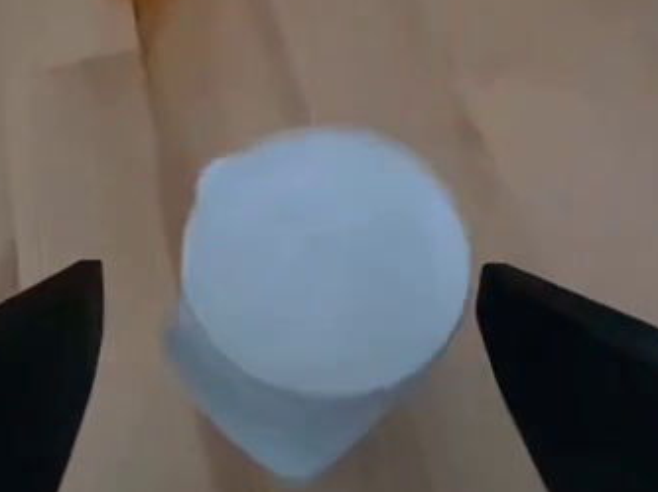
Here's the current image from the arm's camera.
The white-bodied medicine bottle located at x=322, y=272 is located 0.028m from the end effector's fingertips.
